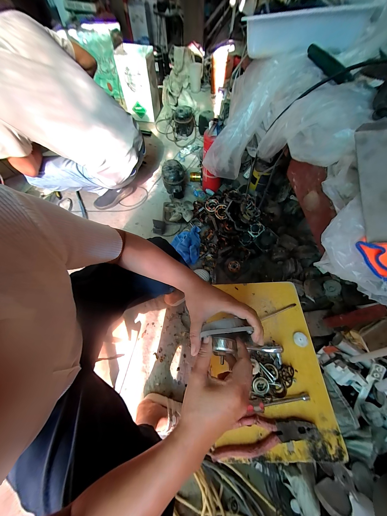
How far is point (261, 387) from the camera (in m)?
0.35
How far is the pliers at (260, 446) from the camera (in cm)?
32.0
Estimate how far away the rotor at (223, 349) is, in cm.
27.5
